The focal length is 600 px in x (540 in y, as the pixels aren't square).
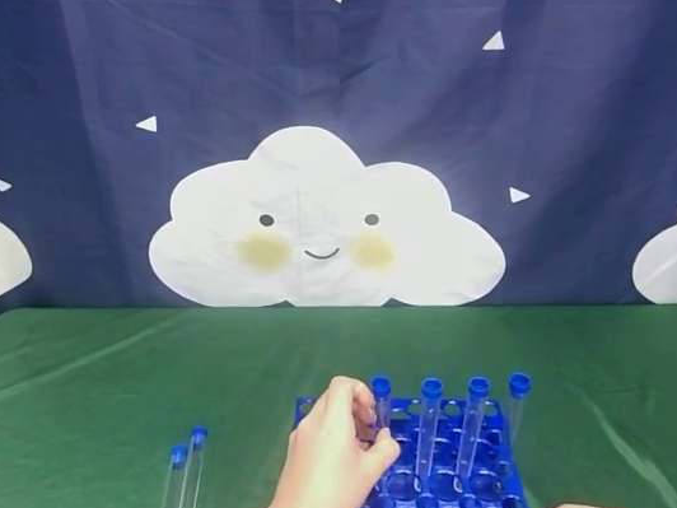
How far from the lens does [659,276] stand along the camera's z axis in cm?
78.7

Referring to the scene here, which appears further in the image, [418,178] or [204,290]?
[204,290]

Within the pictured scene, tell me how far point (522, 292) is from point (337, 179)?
1.007ft

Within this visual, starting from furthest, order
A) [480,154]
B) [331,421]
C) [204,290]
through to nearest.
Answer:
[204,290]
[480,154]
[331,421]

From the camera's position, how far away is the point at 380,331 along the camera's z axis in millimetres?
781

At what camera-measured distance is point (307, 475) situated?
431mm

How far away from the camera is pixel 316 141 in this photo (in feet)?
2.246

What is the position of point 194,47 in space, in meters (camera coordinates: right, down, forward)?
(-0.152, -0.240, 0.618)

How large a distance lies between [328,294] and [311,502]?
1.347 ft

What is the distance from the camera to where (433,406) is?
0.484 m

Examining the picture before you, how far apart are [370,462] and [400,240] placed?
364mm

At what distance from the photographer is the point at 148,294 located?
0.818 metres

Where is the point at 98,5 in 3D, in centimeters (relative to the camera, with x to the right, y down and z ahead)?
(-24.0, -27.6, 58.9)

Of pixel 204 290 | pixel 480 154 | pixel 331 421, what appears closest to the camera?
pixel 331 421

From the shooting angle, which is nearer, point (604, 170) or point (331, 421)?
point (331, 421)

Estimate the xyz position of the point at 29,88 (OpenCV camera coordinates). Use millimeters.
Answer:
(-336, -200, 644)

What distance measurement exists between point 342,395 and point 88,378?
38.8 centimetres

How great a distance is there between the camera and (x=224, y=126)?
676mm

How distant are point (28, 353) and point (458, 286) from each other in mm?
556

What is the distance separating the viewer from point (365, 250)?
30.38 inches

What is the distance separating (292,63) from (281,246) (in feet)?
0.851

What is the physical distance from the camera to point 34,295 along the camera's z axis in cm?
81.8
